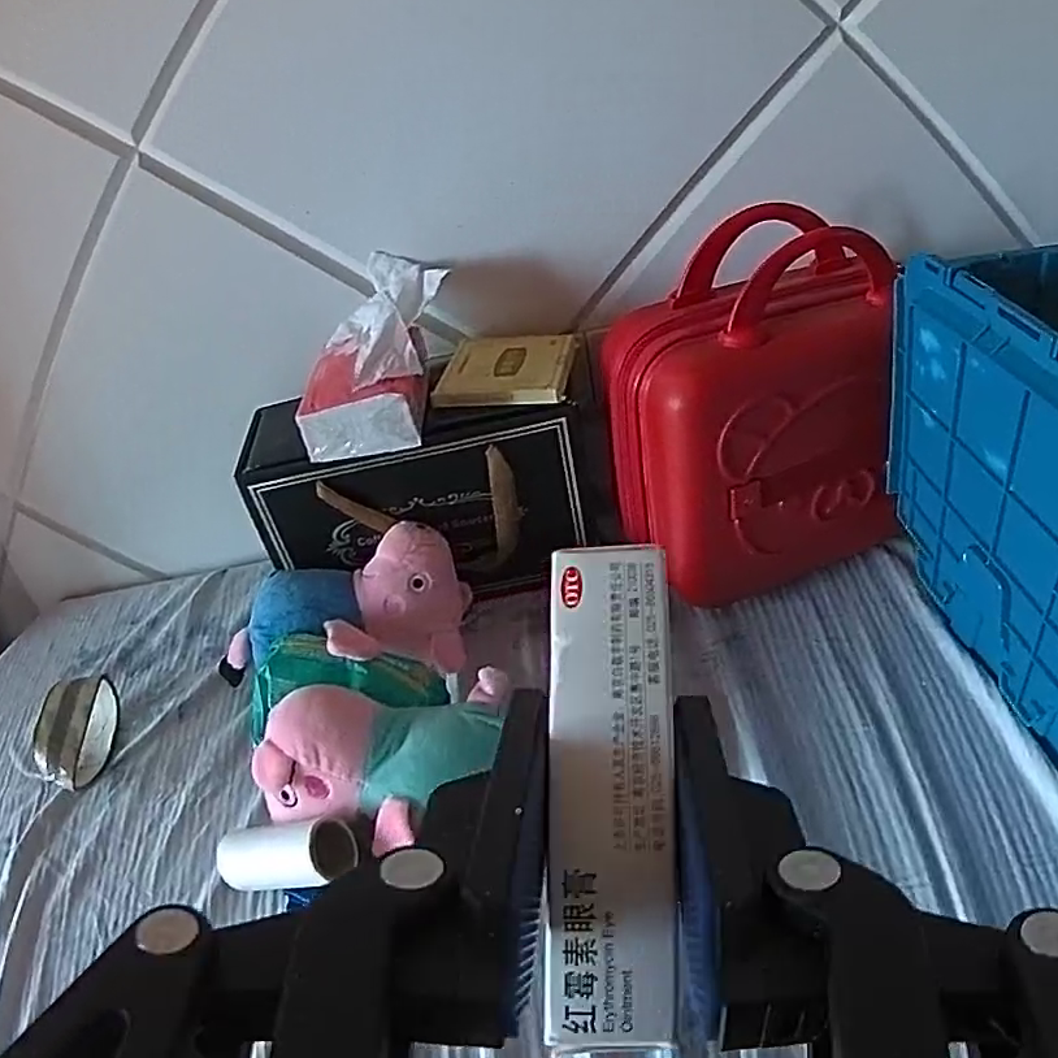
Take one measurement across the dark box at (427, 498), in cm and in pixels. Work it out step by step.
True span: about 28.5 cm
Edges: (243, 497), (589, 499)
Span in the image = sqrt((589 - 243)^2 + (499 - 497)^2) = 346 px
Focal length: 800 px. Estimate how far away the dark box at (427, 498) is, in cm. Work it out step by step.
Distance from the camera = focal length * true span / span in the image = 800 * 28.5 / 346 = 65.9 cm
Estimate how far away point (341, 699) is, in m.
0.492
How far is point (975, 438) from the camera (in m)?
0.442
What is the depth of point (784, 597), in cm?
67.0
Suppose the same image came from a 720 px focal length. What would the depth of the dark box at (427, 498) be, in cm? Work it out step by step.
Distance from the camera = focal length * true span / span in the image = 720 * 28.5 / 346 = 59.3 cm
